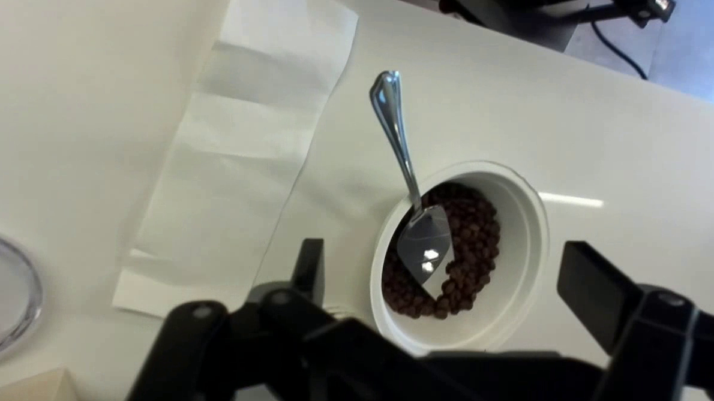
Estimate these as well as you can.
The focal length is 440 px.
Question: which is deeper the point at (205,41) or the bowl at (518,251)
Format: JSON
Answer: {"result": "bowl at (518,251)"}

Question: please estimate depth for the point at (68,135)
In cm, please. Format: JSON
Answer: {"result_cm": 24.8}

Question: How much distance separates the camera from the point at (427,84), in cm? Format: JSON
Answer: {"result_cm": 33.2}

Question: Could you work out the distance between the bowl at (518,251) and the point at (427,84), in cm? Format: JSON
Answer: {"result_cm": 14.9}

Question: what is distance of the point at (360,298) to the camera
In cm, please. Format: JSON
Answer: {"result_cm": 34.4}

